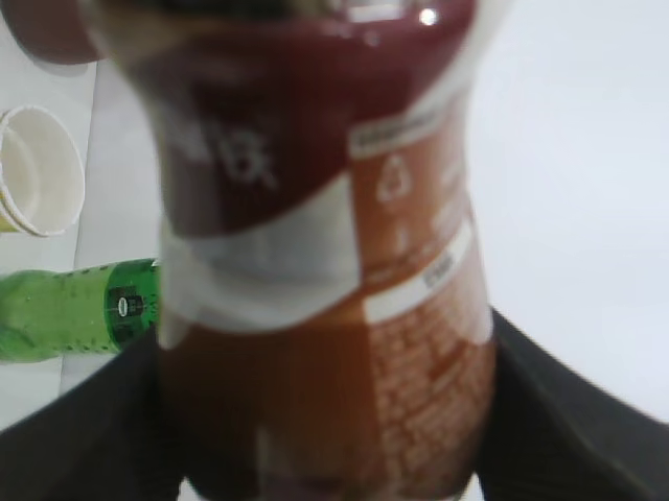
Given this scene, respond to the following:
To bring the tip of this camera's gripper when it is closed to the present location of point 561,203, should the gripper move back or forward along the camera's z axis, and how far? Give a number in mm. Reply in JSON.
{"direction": "forward", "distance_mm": 292}

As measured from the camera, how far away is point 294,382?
0.066m

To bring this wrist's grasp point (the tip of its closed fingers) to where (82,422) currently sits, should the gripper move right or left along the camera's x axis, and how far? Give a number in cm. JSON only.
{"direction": "left", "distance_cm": 3.5}

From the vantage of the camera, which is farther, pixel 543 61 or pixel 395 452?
pixel 543 61

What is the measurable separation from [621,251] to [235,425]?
412 mm

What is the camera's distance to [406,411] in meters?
0.068

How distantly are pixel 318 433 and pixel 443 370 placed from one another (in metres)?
0.020

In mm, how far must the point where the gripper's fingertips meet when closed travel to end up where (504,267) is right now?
322

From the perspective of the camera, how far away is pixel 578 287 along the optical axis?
0.409m

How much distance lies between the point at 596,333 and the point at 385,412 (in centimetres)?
39.5

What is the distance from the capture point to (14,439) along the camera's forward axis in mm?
69

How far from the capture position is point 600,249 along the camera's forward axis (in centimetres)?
40.8

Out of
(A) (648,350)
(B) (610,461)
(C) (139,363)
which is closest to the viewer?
(B) (610,461)

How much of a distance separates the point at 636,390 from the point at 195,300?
422 mm

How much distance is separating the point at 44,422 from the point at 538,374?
0.247 feet

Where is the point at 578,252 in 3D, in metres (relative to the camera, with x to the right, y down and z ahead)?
(0.192, 0.016, 0.410)

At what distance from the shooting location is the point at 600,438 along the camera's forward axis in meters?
0.067

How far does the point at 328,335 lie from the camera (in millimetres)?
67

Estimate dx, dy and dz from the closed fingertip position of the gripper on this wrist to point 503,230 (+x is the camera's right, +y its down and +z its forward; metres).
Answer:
(0.136, -0.027, 0.294)

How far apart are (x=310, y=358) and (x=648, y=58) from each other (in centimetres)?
45.8

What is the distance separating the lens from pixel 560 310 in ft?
1.342

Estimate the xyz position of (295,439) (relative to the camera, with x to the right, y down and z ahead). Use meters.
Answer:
(-0.005, 0.027, 0.067)

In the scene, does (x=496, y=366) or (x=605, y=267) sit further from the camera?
(x=605, y=267)

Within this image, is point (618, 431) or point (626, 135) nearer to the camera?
point (618, 431)

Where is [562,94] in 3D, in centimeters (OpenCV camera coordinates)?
(18.3, -11.1, 41.8)

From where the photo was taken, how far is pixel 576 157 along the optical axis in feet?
1.360

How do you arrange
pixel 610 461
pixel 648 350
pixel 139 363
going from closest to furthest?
pixel 610 461 → pixel 139 363 → pixel 648 350
